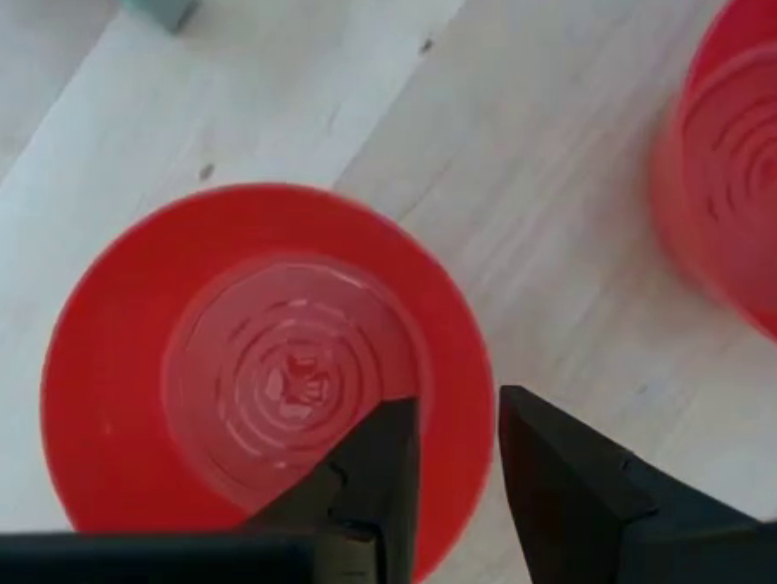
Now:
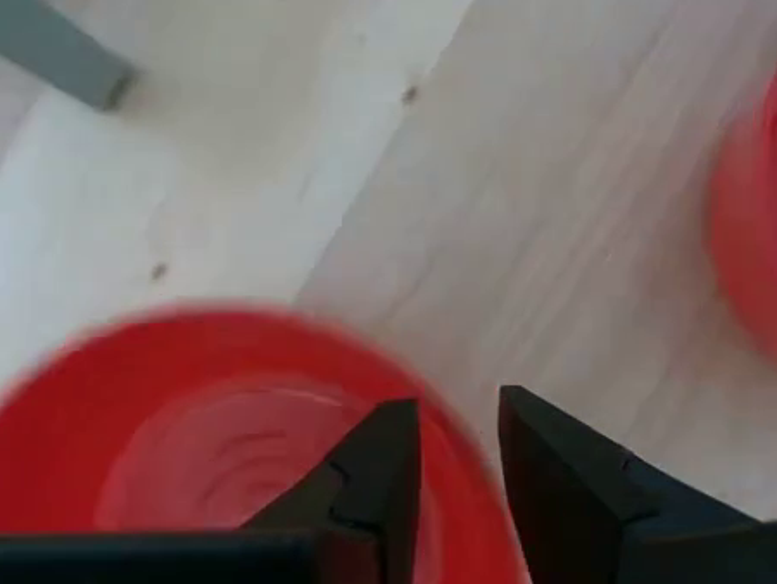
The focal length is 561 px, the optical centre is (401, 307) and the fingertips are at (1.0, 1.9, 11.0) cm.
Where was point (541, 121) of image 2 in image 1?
[526, 80]
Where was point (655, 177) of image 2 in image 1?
[609, 133]
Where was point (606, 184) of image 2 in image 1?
[572, 134]
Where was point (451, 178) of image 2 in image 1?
[453, 118]
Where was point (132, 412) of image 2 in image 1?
[178, 282]
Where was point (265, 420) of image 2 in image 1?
[297, 292]
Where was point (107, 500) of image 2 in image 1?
[168, 366]
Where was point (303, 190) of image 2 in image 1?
[332, 114]
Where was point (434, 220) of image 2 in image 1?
[437, 149]
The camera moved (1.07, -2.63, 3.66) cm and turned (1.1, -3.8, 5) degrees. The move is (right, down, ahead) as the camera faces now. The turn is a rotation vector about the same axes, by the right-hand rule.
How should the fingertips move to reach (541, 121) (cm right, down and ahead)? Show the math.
Match in image 1: (526, 80)
Lens distortion: small
Without the rotation = (526, 80) rotated by (-1.1, 3.8, -5) degrees = (544, 77)
Disparity in y = 77 - 121 = -44 px
Pixels from centre = 77 - 307 = -230 px
Depth = (focal length * move down - pixels from centre * move ahead) / disparity = (561 * (-2.63) - (-230) * 3.66) / (-44) = (-1475.43 - (-841.8)) / (-44) = -633.63 / (-44) = 14.4 cm
Right of the camera = (x - centre x) * depth / focal length = (541 - 401) * 14.4 / 561 = 3.6 cm
Down from the camera = (y - centre y) * depth / focal length = (121 - 307) * 14.4 / 561 = -4.8 cm
From the fingertips = (right, down, depth) - fingertips = (3.6, -4.8, 14.4) - (1.0, 1.9, 11.0) = (2.6, -6.7, 3.4) cm
Between the fingers? no
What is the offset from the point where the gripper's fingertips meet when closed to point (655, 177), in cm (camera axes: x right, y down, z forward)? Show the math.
Match in image 1: (609, 133)
Lens distortion: small
Without the rotation = (609, 133) rotated by (-1.1, 3.8, -5) degrees = (635, 121)
Disparity in y = 121 - 177 = -56 px
Pixels from centre = 121 - 307 = -186 px
Depth = (focal length * move down - pixels from centre * move ahead) / disparity = (561 * (-2.63) - (-186) * 3.66) / (-56) = (-1475.43 - (-680.76)) / (-56) = -794.67 / (-56) = 14.2 cm
Right of the camera = (x - centre x) * depth / focal length = (655 - 401) * 14.2 / 561 = 6.4 cm
Down from the camera = (y - centre y) * depth / focal length = (177 - 307) * 14.2 / 561 = -3.3 cm
From the fingertips = (right, down, depth) - fingertips = (6.4, -3.3, 14.2) - (1.0, 1.9, 11.0) = (5.4, -5.2, 3.2) cm
Between the fingers? no
